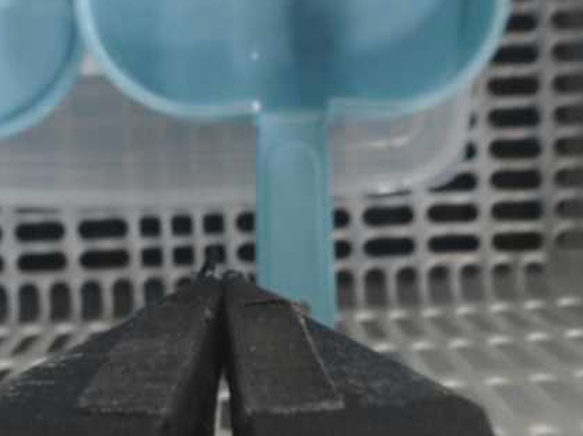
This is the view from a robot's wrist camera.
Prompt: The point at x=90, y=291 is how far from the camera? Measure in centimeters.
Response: about 40.6 cm

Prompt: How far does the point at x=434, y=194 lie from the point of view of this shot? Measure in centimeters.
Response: about 41.8 cm

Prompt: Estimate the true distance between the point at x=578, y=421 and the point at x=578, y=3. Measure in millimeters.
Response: about 192 mm

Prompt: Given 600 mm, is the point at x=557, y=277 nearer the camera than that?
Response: yes

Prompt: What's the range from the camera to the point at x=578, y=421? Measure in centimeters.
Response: about 31.4 cm

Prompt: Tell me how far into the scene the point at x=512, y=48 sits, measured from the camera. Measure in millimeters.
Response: about 418 mm

